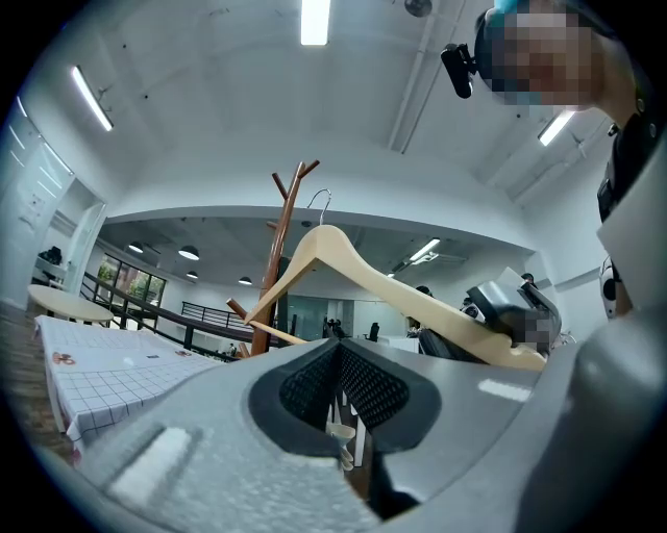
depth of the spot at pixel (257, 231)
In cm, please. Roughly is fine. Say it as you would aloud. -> Three hundred eighty-five centimetres.
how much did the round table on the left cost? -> can't tell its price from the photo
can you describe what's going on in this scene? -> a wide fisheye view from a gripper shows a bright indoor space with white walls and long ceiling lights. a wooden clothes hanger is held up in front of a wooden stand with pegs, and a person wearing a head-mounted device is at the upper right. on the left there's a table with a cloth on it, a round table and a dark railing.
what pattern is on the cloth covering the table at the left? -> a grid of thin dark lines on white
